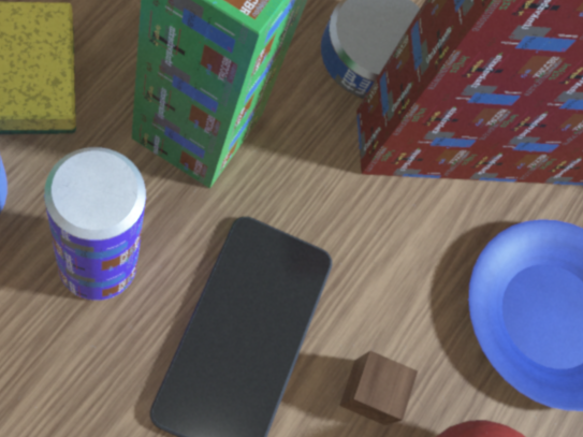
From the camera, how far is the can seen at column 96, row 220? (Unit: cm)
about 40.5 centimetres
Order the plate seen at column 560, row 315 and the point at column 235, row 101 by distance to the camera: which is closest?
the point at column 235, row 101
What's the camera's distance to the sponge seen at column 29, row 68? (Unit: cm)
about 54.4 centimetres
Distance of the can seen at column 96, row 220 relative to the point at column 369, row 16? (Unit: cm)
about 30.4 centimetres
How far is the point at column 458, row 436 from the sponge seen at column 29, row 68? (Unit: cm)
about 37.6 centimetres
